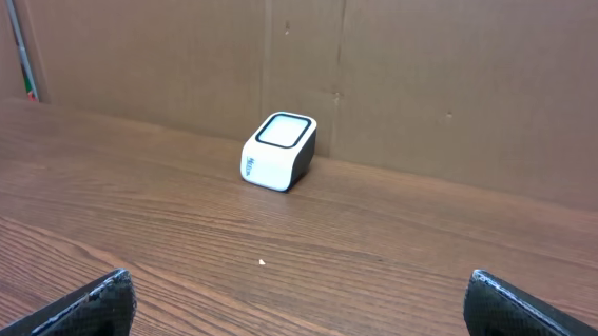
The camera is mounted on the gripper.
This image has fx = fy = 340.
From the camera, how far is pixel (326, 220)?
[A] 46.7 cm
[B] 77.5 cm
[A] 46.7 cm
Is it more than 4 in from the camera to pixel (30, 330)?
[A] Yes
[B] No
[B] No
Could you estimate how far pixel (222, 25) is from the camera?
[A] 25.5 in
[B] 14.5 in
[A] 25.5 in
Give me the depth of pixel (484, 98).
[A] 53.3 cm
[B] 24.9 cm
[A] 53.3 cm
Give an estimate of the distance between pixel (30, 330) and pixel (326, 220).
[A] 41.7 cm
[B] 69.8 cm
[A] 41.7 cm
